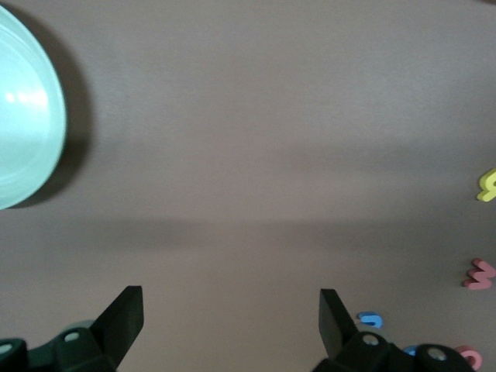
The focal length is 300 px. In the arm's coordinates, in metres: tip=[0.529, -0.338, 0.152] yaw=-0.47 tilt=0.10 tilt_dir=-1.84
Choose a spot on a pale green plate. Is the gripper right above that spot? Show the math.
Pale green plate: pixel (32, 98)
Where the gripper would land: (237, 219)
Gap right in the picture ≈ -0.194 m
Gap up in the picture ≈ 0.127 m
Picture right, in the arm's axes = (cos(yaw), sin(yaw)) = (cos(-0.47), sin(-0.47)) = (0.892, -0.453)
Picture up, in the arm's axes = (-sin(yaw), cos(yaw)) = (0.453, 0.892)
Move = gap right · picture right + gap up · picture up = -0.194 · (0.892, -0.453) + 0.127 · (0.453, 0.892) = (-0.116, 0.201) m
Goal = tip + move = (0.529, -0.338) + (-0.116, 0.201) = (0.413, -0.137) m
Distance to move = √((-0.116)² + 0.201²) = 0.232 m
Lined up (within 0.02 m)? 0.232 ≥ 0.02, so no
